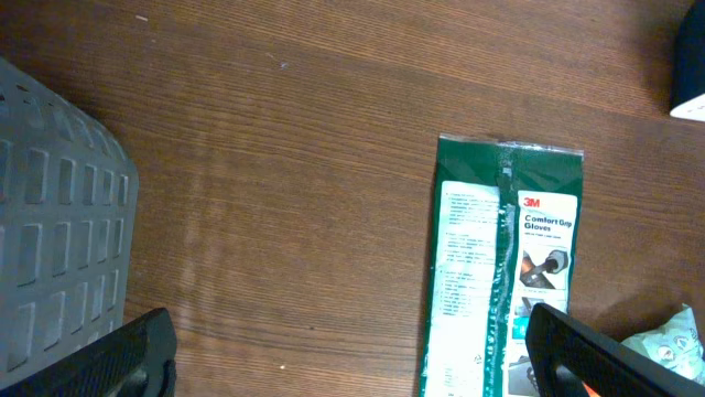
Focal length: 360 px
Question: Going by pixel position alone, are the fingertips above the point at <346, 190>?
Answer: no

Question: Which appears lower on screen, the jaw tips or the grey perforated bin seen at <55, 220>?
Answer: the jaw tips

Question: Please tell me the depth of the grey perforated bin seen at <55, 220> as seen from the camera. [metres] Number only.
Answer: 0.191

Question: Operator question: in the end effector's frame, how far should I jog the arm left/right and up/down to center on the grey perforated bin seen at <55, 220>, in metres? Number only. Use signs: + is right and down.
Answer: [-0.160, 0.022]

